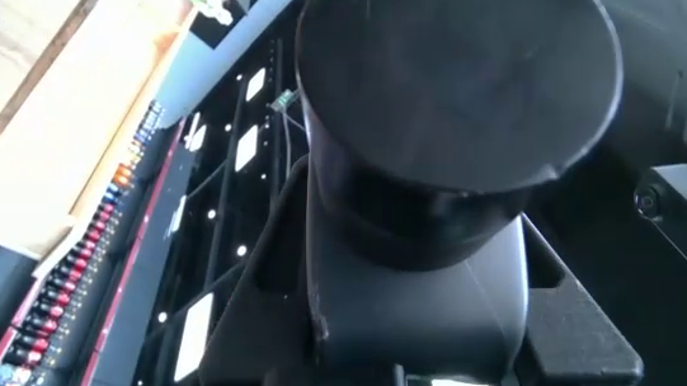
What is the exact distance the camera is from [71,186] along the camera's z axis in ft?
2.70

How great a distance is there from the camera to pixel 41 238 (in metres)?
0.76

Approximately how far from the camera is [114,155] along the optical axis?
85.8cm

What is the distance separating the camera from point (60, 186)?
811 millimetres

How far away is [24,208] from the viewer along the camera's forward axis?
717 millimetres

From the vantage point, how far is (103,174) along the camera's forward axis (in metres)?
0.81

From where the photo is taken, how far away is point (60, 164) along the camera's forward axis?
33.30 inches

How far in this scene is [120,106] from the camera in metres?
1.07
